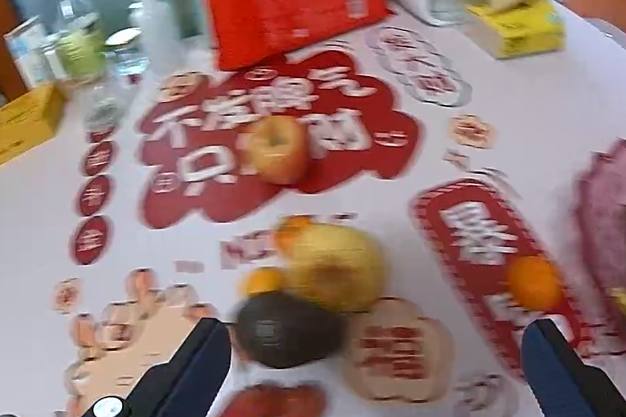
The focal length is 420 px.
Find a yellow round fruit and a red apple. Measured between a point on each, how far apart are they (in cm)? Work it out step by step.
Yellow round fruit: pixel (337, 269), depth ≈ 28.0 cm
Red apple: pixel (276, 148), depth ≈ 37.4 cm
Gap in the image plane ≈ 11.8 cm
Depth gap = 37.4 - 28.0 = 9.4 cm
Total distance = √(gap in the image plane² + depth gap²) = √(11.8² + 9.4²) = 15.1 cm
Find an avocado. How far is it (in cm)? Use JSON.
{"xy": [286, 330], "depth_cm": 26.8}
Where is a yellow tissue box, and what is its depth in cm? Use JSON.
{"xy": [522, 27], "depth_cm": 52.3}
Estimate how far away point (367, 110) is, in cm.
47.7
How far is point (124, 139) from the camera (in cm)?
46.2
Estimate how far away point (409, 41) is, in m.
0.582
